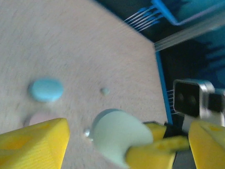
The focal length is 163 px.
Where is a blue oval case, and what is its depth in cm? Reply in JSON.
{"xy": [45, 90], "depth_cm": 29.4}
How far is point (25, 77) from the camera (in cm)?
29.8
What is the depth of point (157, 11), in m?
0.663
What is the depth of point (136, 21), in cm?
70.8
